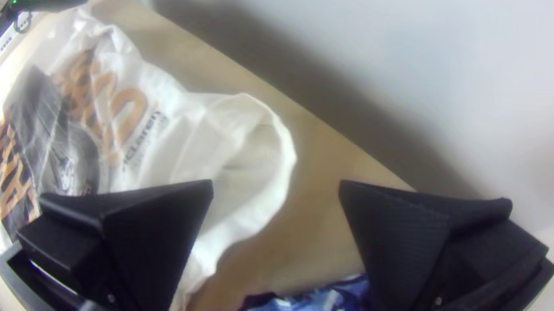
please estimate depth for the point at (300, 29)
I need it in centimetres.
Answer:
37.2 centimetres
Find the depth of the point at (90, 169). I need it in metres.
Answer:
0.206 metres
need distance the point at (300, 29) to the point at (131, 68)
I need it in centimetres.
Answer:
29.6 centimetres
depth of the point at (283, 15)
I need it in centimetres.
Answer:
36.5 centimetres
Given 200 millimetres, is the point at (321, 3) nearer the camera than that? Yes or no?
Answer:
No
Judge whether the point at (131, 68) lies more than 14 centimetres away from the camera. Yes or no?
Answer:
Yes
